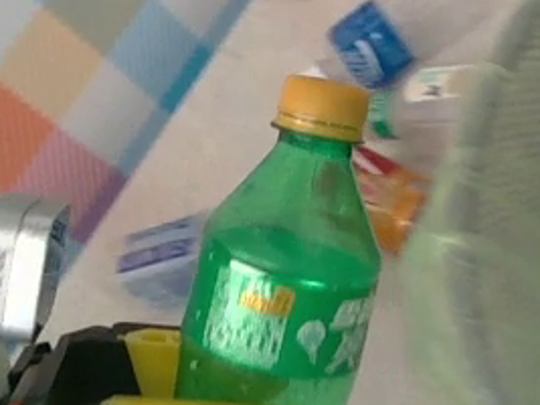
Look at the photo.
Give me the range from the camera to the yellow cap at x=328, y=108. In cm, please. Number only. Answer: 25.8
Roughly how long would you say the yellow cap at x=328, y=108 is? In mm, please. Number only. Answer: 29
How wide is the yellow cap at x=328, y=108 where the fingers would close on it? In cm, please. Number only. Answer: 1.8
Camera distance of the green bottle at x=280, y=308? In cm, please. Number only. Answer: 24.8
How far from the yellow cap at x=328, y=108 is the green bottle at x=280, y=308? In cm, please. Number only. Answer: 6.5
